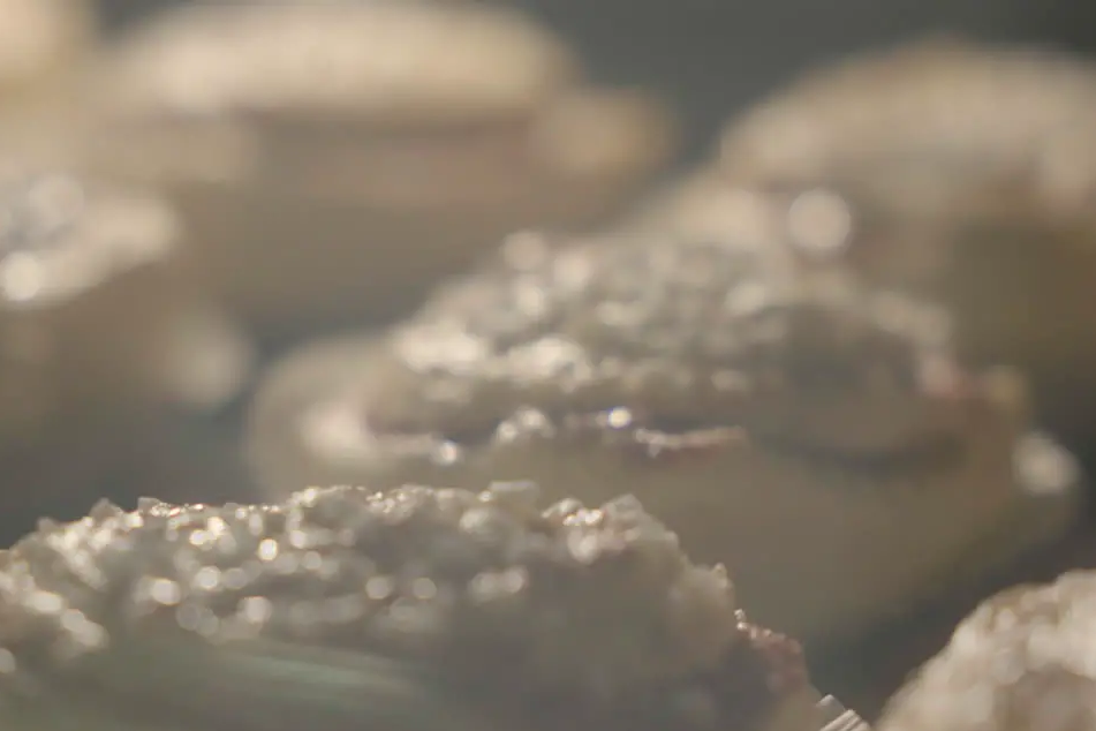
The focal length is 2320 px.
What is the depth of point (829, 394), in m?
0.207
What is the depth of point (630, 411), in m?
0.202
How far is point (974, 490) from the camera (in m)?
0.209
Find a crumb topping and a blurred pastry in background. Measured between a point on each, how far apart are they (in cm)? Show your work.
Crumb topping: pixel (390, 602), depth ≈ 16.1 cm
Blurred pastry in background: pixel (694, 419), depth ≈ 20.3 cm
Difference in the image plane ≈ 2.8 cm
Depth difference = 20.3 - 16.1 = 4.2 cm
Distance = √(difference in the image plane² + depth difference²) = √(2.8² + 4.2²) = 5.0 cm
